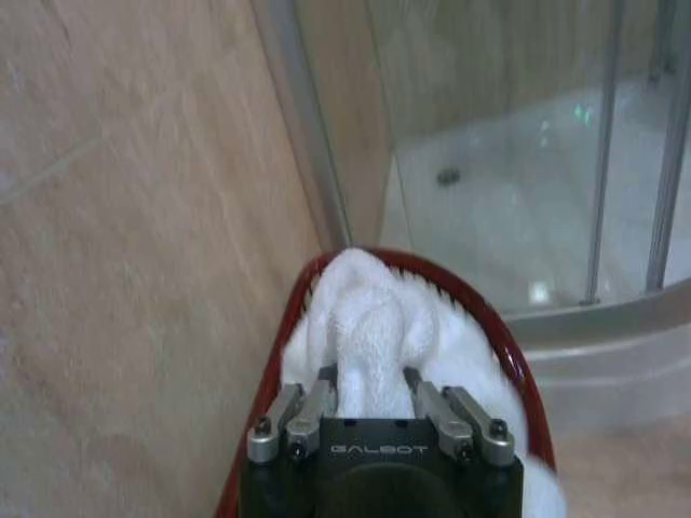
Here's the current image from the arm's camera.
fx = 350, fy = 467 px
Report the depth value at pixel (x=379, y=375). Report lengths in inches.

7.0 inches

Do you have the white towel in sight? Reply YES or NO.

YES

